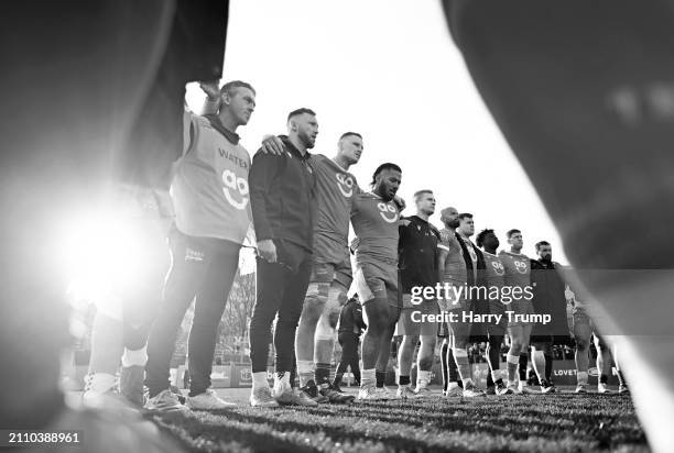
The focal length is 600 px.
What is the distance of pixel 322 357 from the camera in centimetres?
568

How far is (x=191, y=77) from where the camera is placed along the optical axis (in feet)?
4.55

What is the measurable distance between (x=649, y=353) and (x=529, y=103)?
29 centimetres

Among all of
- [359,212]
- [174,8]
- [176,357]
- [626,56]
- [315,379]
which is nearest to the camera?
[626,56]

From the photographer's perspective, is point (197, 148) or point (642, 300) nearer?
point (642, 300)

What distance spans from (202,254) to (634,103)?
3.56 m

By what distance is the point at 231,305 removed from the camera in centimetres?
3197

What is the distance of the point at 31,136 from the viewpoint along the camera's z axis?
1.10 meters

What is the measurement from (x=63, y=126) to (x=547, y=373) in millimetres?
9271

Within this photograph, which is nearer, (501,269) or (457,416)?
(457,416)

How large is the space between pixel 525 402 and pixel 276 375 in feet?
6.75

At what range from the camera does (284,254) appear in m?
4.52

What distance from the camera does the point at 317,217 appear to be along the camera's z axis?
580 cm

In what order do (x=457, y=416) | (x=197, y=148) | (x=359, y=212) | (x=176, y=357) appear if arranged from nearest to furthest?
(x=457, y=416) → (x=197, y=148) → (x=359, y=212) → (x=176, y=357)

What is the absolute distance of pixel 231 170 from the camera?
14.5 ft

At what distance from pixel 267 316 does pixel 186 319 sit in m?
8.21

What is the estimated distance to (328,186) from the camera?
239 inches

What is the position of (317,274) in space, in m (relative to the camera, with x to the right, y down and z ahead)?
(-0.18, 0.44, 5.51)

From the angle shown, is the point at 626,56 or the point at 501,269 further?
the point at 501,269

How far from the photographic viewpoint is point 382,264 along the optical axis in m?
6.43

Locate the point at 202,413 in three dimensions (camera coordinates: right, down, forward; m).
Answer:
(-0.69, 0.97, 3.09)

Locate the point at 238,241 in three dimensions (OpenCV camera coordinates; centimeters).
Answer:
(-69, 10, 420)

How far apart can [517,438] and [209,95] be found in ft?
11.5
